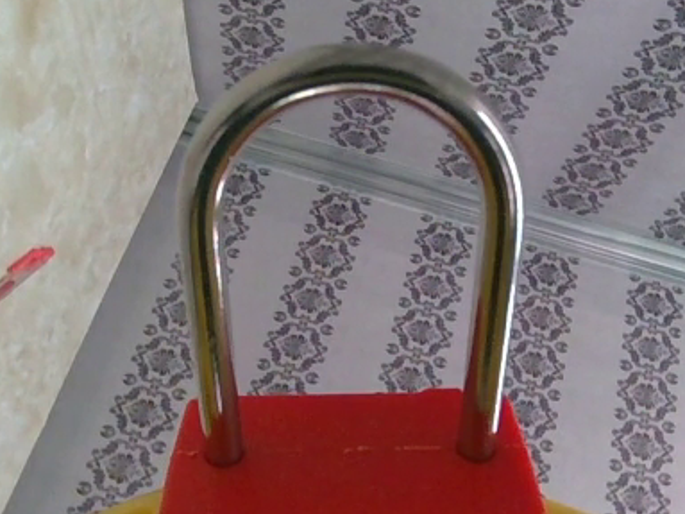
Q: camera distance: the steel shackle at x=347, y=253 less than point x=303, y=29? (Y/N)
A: N
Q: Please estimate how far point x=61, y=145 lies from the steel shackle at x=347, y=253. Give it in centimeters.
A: Approx. 38.5 centimeters
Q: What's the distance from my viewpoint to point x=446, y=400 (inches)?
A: Approx. 3.4 inches
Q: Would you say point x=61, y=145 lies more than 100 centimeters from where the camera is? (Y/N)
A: N
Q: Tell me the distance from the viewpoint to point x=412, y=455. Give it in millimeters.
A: Approx. 78 millimeters
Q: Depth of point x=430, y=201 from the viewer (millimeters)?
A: Approx. 879 millimeters
